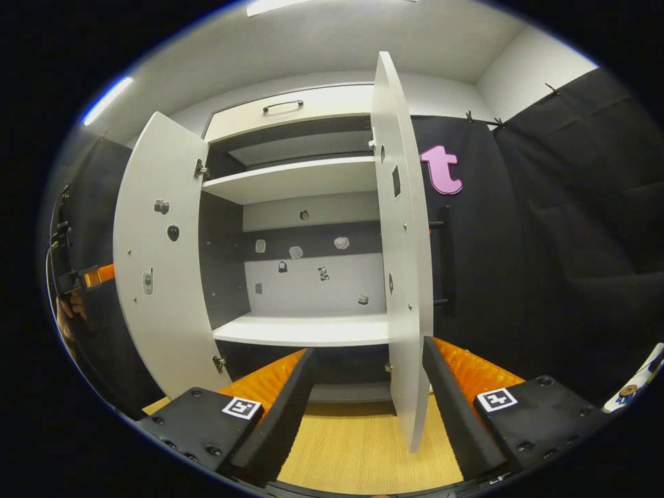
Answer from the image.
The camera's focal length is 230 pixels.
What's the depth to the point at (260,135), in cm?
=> Approximately 30.6 cm
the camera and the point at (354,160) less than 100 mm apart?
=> Nope
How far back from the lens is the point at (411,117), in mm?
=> Approximately 505 mm
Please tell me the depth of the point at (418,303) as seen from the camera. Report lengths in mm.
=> Approximately 114 mm
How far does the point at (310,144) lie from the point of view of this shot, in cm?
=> Approximately 36.9 cm
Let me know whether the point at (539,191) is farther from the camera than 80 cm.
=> Nope
